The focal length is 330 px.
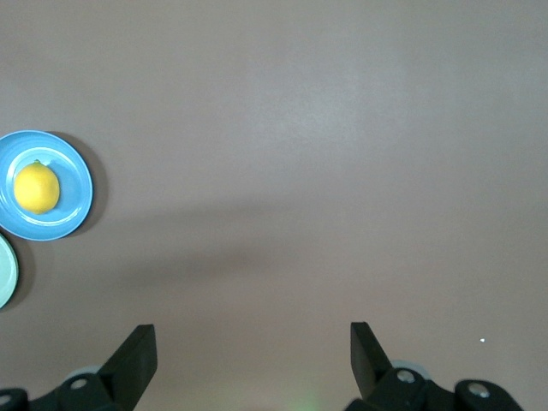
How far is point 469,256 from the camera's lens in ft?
2.105

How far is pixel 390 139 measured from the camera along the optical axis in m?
0.603

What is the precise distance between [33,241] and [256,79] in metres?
0.518

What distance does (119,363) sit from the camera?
115mm

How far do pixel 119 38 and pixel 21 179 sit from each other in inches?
11.45

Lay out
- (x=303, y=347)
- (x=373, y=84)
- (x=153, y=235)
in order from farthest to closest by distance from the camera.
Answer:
1. (x=303, y=347)
2. (x=153, y=235)
3. (x=373, y=84)

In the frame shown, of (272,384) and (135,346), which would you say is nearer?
(135,346)

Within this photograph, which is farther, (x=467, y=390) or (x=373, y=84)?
(x=373, y=84)

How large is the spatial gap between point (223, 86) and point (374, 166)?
0.308 metres

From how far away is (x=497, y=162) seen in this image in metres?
0.612

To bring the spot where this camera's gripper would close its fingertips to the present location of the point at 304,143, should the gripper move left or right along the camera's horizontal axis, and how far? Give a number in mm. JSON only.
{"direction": "right", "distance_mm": 62}

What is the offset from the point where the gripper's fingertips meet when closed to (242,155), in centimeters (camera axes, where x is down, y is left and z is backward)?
(-15.3, 5.0, -44.1)

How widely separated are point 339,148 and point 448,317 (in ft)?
1.331

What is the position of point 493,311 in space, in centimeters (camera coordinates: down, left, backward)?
(21.1, -43.9, -66.1)

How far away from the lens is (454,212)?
0.627 meters

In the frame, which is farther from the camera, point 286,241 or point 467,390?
point 286,241

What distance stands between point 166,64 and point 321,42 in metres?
0.274

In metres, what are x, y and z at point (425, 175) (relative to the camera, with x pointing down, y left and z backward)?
(-0.059, -0.278, -0.614)

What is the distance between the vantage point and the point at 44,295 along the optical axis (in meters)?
0.643

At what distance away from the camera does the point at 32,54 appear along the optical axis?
1.874 ft

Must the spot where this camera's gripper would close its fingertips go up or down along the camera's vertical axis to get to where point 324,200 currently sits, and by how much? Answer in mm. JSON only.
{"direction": "up", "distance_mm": 71}

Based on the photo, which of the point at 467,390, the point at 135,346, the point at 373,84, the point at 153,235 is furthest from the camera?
the point at 153,235

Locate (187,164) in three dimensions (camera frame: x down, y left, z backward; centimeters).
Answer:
(-7.7, 16.1, -60.6)

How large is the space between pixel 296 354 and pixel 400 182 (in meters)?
0.398

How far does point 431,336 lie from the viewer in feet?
2.192

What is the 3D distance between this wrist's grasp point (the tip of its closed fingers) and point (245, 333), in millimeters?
536

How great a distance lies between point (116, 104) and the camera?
0.587m
